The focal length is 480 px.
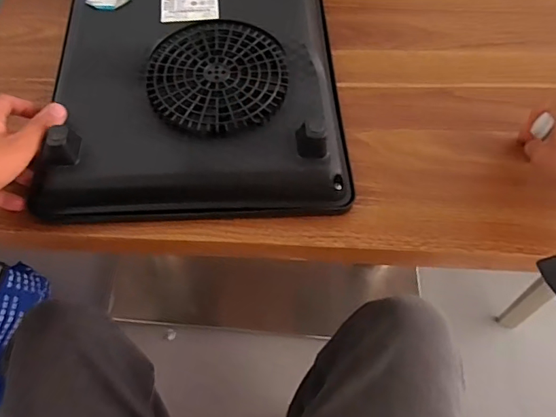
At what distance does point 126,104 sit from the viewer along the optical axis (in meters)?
0.399

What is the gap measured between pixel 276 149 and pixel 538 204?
0.228 m

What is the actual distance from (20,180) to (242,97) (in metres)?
0.209

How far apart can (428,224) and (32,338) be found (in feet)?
1.423

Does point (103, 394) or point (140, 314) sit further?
point (140, 314)

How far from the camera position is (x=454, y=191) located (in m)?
0.438

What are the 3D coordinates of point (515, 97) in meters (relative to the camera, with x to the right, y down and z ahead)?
(0.225, -0.108, 0.482)

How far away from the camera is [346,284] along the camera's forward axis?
1.215 meters

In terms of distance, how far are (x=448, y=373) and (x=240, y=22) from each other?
40.5cm

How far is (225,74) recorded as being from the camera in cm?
40.9

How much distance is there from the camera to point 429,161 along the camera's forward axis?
44.8 cm

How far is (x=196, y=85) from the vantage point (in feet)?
1.318

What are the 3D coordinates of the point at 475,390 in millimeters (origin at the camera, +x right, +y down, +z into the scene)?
(418, 387, 1125)

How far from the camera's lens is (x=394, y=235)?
1.338ft

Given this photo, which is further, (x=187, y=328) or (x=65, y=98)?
(x=187, y=328)

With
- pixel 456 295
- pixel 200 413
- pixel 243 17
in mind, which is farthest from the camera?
pixel 456 295

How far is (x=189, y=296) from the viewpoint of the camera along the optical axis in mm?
1285

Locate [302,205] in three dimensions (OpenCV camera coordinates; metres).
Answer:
(0.019, -0.003, 0.405)

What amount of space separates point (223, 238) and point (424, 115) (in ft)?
0.745

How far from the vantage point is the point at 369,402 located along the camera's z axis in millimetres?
500

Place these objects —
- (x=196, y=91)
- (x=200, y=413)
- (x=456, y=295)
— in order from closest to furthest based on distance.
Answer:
1. (x=196, y=91)
2. (x=200, y=413)
3. (x=456, y=295)

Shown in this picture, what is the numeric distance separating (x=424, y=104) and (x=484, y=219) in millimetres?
122

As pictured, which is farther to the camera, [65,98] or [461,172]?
[461,172]
